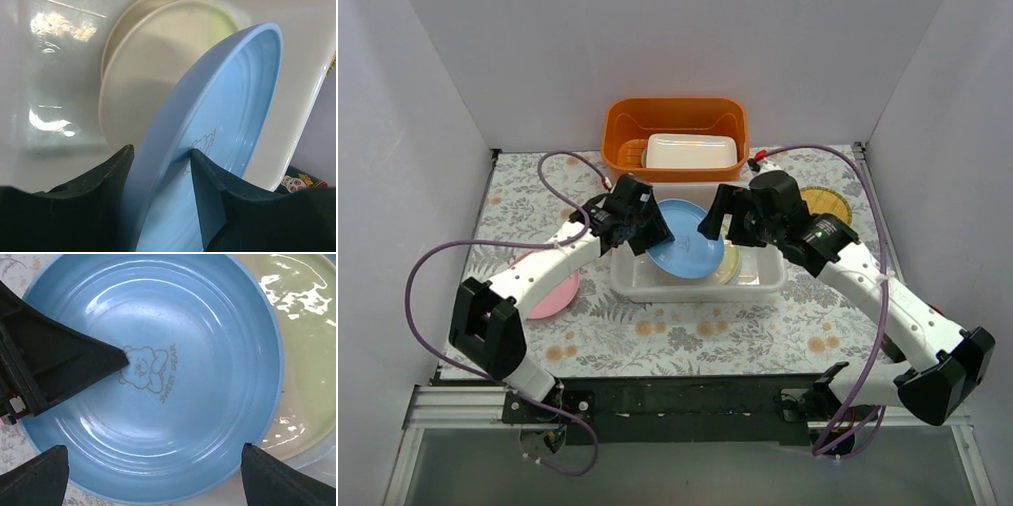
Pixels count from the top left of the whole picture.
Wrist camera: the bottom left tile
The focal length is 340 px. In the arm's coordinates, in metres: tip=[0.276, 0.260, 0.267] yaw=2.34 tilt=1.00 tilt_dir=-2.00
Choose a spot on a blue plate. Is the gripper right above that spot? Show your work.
Blue plate: pixel (157, 363)
Going straight down, the gripper lands at: (233, 439)
Offset right in the image ~ -0.053 m
Offset up in the image ~ 0.057 m
Image right, in the arm's axes = (cos(yaw), sin(yaw)) = (cos(2.34), sin(2.34)) = (-0.696, 0.718)
Image up, in the arm's axes = (-sin(yaw), cos(yaw)) = (-0.718, -0.696)
Move = offset right * image right + offset up * image up = -0.053 * (-0.696, 0.718) + 0.057 * (-0.718, -0.696) = (-0.004, -0.078) m
Target = tip + move = (0.276, 0.260) + (-0.004, -0.078) = (0.272, 0.182) m
Distance to move = sqrt((-0.004)**2 + (-0.078)**2) = 0.078 m
Lined up (within 0.02 m)? 0.078 >= 0.02, so no
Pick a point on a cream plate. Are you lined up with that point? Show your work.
Cream plate: pixel (321, 347)
Going straight down, the gripper lands at: (233, 439)
Offset right in the image ~ 0.055 m
Offset up in the image ~ 0.074 m
Image right, in the arm's axes = (cos(yaw), sin(yaw)) = (cos(2.34), sin(2.34)) = (-0.696, 0.718)
Image up, in the arm's axes = (-sin(yaw), cos(yaw)) = (-0.718, -0.696)
Move = offset right * image right + offset up * image up = 0.055 * (-0.696, 0.718) + 0.074 * (-0.718, -0.696) = (-0.091, -0.012) m
Target = tip + move = (0.276, 0.260) + (-0.091, -0.012) = (0.185, 0.248) m
Distance to move = sqrt((-0.091)**2 + (-0.012)**2) = 0.092 m
Lined up (within 0.02 m)? 0.092 >= 0.02, so no
